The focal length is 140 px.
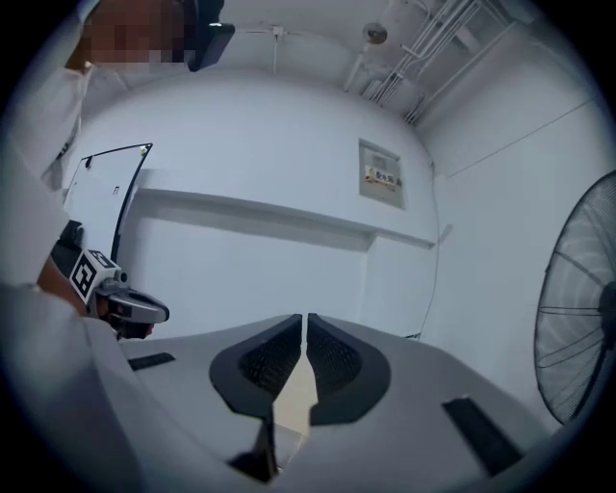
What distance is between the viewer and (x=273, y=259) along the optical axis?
896 millimetres

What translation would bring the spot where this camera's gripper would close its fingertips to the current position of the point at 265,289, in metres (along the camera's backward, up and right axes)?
(-0.753, -0.222, -0.261)

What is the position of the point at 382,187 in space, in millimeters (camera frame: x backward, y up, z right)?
(-1040, 458, 587)

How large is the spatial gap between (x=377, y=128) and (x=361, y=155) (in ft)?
1.49

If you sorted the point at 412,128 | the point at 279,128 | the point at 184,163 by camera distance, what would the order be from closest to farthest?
the point at 184,163 < the point at 279,128 < the point at 412,128

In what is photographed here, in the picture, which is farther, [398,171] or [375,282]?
[398,171]

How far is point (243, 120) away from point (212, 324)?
1415mm

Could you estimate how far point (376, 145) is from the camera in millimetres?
1055

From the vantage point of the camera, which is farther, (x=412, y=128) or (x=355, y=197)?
(x=412, y=128)

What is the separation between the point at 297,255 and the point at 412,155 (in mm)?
1506

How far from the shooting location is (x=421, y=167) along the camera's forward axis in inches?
45.49

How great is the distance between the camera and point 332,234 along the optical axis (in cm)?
101.6

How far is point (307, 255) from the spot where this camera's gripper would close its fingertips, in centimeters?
84.7

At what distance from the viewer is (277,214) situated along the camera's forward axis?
93.0cm

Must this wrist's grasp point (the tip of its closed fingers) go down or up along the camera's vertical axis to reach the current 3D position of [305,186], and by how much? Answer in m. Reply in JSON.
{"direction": "up", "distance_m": 0.408}

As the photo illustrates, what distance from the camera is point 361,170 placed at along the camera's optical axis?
3.330 ft

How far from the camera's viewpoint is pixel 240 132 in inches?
31.46

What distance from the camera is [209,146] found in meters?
0.74

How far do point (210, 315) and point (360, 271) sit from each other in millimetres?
1061

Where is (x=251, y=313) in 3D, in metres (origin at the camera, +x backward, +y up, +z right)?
(-0.820, -0.425, -0.352)

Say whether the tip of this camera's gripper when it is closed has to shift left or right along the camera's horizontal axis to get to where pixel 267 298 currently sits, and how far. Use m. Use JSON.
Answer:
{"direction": "left", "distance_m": 0.250}

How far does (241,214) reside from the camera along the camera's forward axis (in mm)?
877

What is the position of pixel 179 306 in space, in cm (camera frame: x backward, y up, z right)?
(-70.9, -39.6, -82.6)

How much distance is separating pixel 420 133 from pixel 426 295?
71.55 inches

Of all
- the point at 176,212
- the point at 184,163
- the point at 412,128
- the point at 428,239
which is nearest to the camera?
the point at 184,163

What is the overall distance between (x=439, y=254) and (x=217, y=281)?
5.703 ft
